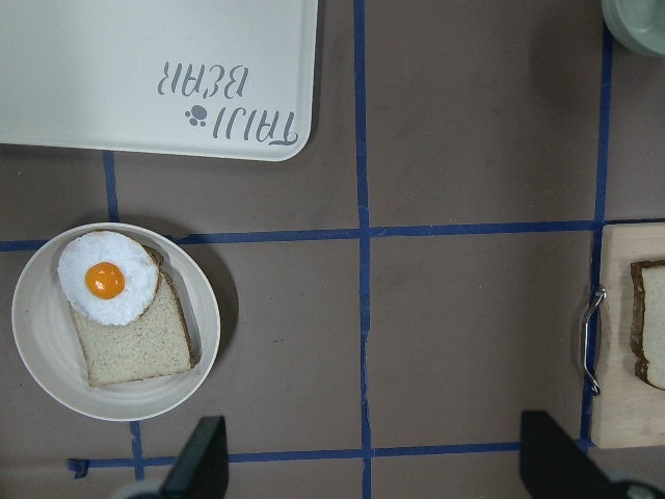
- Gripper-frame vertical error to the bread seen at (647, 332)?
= down 5.7 centimetres
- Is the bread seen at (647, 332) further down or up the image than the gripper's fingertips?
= up
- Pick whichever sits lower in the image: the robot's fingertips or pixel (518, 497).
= pixel (518, 497)
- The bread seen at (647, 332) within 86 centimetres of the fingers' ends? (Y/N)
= Y
